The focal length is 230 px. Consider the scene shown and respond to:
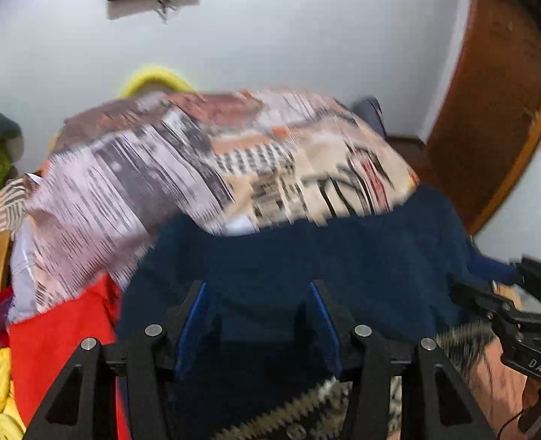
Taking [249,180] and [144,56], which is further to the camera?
[144,56]

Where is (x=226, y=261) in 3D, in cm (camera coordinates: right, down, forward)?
(-3.4, 3.1, 17.3)

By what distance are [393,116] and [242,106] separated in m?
1.53

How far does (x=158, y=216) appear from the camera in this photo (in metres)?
0.26

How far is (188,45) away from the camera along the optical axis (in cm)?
76.7

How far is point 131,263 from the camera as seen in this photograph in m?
0.24

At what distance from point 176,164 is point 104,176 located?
0.331ft

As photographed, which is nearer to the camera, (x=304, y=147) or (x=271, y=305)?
(x=271, y=305)

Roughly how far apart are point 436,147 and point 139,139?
2.14m

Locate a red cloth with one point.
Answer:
(58, 346)

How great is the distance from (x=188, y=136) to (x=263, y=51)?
889 mm

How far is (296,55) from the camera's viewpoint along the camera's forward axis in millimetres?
957

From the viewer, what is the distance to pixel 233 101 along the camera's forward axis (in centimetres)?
40.7

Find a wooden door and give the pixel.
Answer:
[491,97]

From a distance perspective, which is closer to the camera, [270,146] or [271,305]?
[271,305]

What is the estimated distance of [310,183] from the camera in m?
0.31

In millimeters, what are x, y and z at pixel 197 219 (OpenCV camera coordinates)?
(-93, -1, 287)

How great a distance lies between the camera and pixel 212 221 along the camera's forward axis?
0.957 feet

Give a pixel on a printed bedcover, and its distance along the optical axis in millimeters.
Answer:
(182, 165), 298 millimeters

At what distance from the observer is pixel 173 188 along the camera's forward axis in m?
0.28

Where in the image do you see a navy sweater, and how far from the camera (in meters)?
(333,256), 0.183 meters
